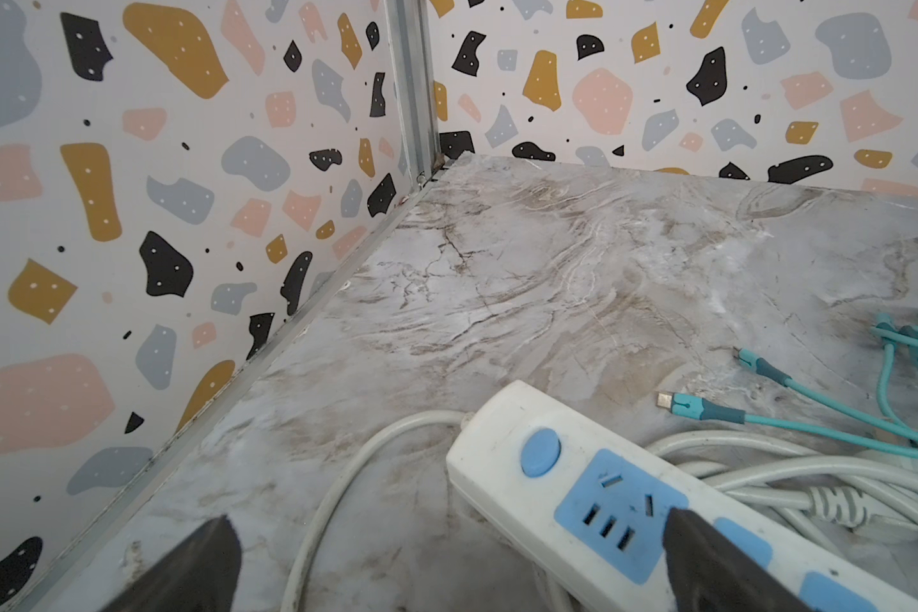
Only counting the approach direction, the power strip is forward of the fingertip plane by 46mm.
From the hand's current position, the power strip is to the right.
